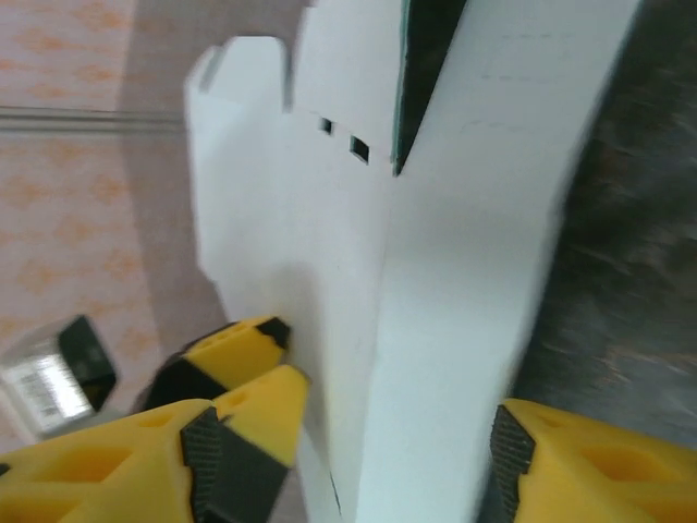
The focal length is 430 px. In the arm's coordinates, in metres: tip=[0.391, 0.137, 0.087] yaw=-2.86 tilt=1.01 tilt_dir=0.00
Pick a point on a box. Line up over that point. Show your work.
Box: at (437, 327)
Going straight down, the gripper lands at: (538, 348)
Error right in the image ≈ -0.033 m
Error up in the image ≈ -0.002 m
Image right, in the arm's axes = (cos(yaw), sin(yaw)) = (cos(-2.86), sin(-2.86)) = (-0.961, -0.278)
Image up, in the arm's axes = (-sin(yaw), cos(yaw)) = (0.278, -0.961)
Move = error right × image right + error up × image up = -0.033 × (-0.961, -0.278) + (-0.002) × (0.278, -0.961) = (0.031, 0.011) m
Goal = tip + move = (0.391, 0.137) + (0.031, 0.011) = (0.422, 0.148) m
Distance to move = √(0.031² + 0.011²) = 0.033 m
Lined up already (within 0.02 m)? 0.033 ≥ 0.02, so no
